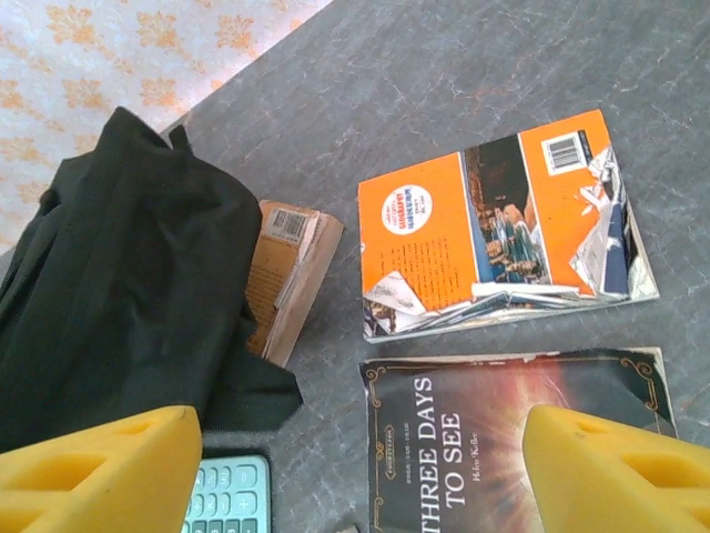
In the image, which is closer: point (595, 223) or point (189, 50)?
point (595, 223)

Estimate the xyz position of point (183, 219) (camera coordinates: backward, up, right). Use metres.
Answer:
(-0.282, 0.028, -0.115)

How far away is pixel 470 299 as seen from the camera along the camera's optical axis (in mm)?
339

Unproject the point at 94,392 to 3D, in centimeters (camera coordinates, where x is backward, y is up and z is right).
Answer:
(-24.4, -7.3, -15.0)

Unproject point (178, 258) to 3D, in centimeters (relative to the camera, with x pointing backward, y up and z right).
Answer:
(-27.3, 0.3, -11.5)

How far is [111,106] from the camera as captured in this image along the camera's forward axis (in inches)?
24.07

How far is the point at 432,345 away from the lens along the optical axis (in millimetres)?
360

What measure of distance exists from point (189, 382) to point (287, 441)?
0.575 feet

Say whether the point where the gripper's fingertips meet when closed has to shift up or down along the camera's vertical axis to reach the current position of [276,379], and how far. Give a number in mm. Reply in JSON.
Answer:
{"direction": "down", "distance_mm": 39}

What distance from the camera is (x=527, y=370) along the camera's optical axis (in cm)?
30.1

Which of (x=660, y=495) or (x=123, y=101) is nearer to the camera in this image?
(x=660, y=495)

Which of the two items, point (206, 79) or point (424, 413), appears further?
point (206, 79)

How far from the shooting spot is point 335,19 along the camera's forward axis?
547mm

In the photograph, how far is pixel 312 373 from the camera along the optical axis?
0.404m

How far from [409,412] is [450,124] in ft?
0.877

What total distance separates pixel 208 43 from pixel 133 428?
2.021ft

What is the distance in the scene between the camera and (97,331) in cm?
23.9

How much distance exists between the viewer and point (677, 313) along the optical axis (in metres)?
0.291

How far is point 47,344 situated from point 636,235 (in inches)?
14.66

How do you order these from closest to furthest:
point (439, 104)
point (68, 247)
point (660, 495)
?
point (660, 495)
point (68, 247)
point (439, 104)

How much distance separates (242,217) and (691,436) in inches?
12.62

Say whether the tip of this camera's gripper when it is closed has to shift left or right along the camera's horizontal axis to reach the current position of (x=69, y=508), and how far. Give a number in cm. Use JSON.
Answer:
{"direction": "left", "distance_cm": 3.9}

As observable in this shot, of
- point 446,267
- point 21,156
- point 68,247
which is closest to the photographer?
point 68,247

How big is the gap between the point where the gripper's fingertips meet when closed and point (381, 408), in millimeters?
268

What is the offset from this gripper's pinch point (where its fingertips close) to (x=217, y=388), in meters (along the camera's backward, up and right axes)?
(-0.169, -0.041, -0.086)

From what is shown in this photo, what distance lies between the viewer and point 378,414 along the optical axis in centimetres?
34.8

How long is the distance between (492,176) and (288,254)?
0.203 meters
